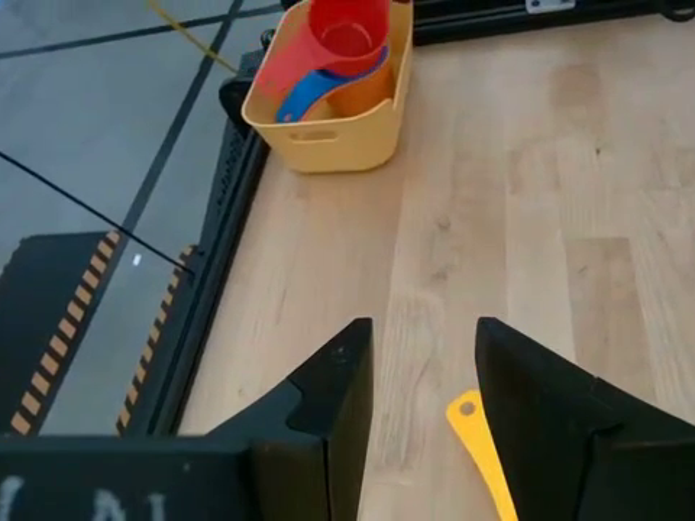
Query: What is the distance between the camera and pixel column 556, row 447? Answer in a sentence.
Result: It's roughly 66 millimeters from the lens.
Query: Say the depth of pixel column 16, row 146. Tell me briefly.
Result: 2415 millimeters, roughly.
Query: Tell me how far it is between pixel column 364, row 271 and pixel column 235, row 216. Answer in a sentence.
Result: That's roughly 147 millimeters.
Query: Estimate the real-world distance between pixel column 219, row 68 and pixel column 322, row 35. Tell me briefly.
Result: 2002 millimeters or so.
Query: Find the distance between pixel column 16, row 146 and pixel column 517, row 225. Tell me briefly.
Result: roughly 2735 millimeters
Query: Give me the depth of pixel column 235, row 216. Answer in a sentence.
Result: I'd say 467 millimeters.
Query: Estimate the extra distance from the camera to pixel column 219, row 68 compared with pixel column 364, row 271. Tell me briefly.
Result: by 1860 millimeters
